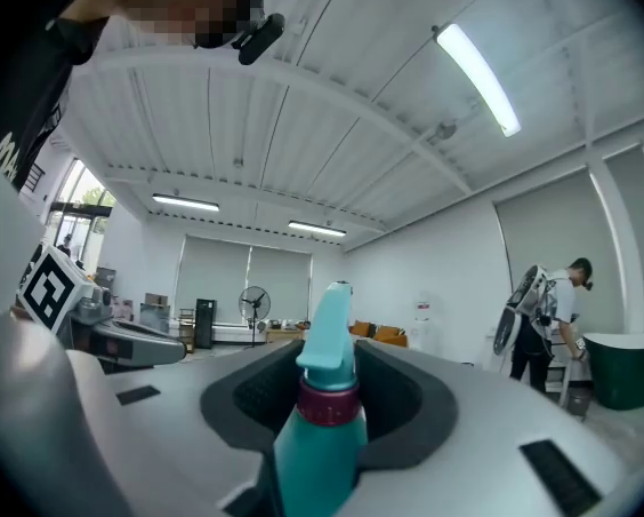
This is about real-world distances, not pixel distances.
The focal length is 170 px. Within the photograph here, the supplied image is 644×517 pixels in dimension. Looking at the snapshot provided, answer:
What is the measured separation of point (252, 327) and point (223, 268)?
5.283 feet

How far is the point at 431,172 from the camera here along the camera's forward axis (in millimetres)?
1922

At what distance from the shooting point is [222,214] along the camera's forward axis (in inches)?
136.40

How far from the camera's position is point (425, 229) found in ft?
9.190

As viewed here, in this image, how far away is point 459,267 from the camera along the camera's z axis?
217.0 cm

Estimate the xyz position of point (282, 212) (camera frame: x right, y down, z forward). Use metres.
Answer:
(-0.792, -0.924, 3.354)

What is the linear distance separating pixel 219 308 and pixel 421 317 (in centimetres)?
424.0

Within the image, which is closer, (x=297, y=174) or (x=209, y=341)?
(x=297, y=174)

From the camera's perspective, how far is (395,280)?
3315 mm

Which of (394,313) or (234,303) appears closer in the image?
(394,313)

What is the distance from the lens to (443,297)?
2.344 metres

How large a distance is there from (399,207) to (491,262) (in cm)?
177.2

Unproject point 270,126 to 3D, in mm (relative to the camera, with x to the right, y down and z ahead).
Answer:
(-549, -1351, 1491)

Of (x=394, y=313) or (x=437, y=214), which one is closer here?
(x=437, y=214)

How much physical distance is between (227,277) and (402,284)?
3.974 meters

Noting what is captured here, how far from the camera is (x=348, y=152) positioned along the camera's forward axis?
5.982 feet

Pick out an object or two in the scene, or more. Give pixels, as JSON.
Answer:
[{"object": "spray bottle", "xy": [323, 427]}]

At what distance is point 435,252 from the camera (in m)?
2.575
